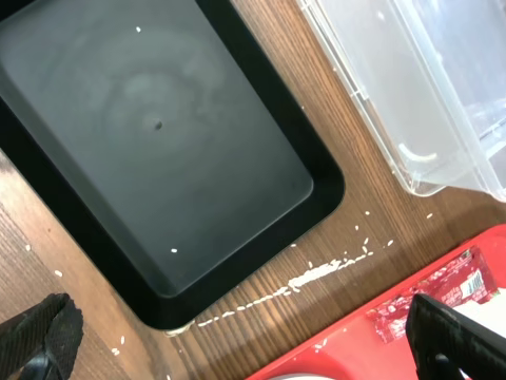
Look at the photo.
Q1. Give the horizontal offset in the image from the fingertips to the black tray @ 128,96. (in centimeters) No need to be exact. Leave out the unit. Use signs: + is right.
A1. -9

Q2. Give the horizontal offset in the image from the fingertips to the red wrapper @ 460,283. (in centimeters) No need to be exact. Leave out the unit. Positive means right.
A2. 21

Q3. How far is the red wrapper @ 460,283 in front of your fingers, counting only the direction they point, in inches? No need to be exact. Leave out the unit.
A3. 7

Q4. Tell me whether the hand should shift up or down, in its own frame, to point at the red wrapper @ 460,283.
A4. down

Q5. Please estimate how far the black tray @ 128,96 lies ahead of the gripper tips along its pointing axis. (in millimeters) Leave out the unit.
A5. 209

